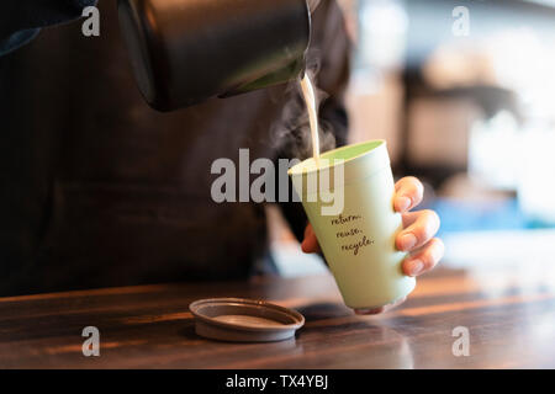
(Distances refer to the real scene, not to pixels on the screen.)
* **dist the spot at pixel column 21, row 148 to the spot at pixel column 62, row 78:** 9.4 cm
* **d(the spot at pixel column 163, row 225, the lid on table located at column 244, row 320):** 35.3 cm
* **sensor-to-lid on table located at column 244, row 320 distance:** 84.0 cm
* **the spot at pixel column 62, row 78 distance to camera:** 110.8 cm
